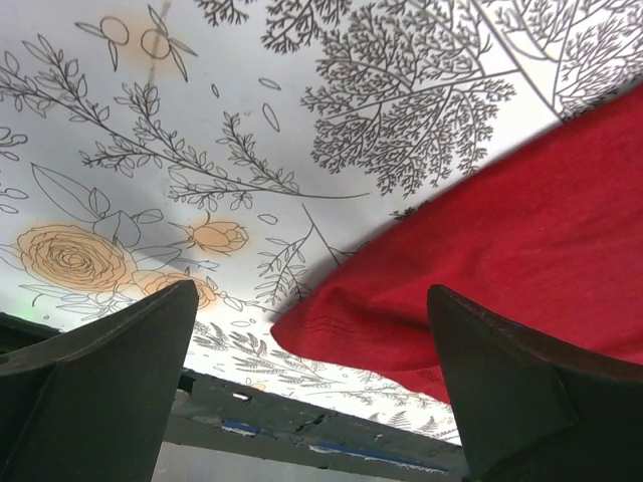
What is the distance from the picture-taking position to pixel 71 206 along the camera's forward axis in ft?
0.42

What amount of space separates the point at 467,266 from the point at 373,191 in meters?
0.06

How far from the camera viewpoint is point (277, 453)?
354 millimetres

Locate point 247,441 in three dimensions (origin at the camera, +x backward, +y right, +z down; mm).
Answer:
(-323, -54, 162)

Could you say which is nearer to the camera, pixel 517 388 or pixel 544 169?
pixel 517 388

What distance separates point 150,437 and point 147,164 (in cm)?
7.9

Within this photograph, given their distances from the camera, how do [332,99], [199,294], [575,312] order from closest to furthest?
[332,99] → [199,294] → [575,312]

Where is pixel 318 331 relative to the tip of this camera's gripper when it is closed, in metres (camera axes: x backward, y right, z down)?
(-0.019, 0.004, 0.019)

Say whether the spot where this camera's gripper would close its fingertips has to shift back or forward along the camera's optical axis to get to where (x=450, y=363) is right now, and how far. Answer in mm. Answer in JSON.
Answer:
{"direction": "back", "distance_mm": 24}

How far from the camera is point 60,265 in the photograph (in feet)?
0.49

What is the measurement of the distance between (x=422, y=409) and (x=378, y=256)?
7.52 inches

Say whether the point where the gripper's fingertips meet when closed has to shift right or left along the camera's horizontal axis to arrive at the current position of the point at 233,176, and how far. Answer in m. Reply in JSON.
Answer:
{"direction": "left", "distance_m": 0.024}

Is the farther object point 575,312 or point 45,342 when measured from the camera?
point 575,312

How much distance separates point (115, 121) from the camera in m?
0.11

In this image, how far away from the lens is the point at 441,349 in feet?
0.44

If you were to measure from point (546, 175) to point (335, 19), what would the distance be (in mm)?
85

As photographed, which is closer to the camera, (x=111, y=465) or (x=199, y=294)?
(x=111, y=465)

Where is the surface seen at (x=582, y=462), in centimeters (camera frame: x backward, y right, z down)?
(-6.7, 4.6, 3.8)

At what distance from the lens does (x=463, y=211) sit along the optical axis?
13.7 cm

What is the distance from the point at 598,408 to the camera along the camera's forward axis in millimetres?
61

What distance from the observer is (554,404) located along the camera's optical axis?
7.2cm

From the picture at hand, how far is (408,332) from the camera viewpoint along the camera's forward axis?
176mm

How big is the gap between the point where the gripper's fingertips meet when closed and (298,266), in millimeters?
14

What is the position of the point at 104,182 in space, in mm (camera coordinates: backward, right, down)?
(-122, -65, -20)

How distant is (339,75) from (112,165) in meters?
0.07

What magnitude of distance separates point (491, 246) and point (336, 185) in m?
0.07

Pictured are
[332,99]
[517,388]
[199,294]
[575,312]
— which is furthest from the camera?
[575,312]
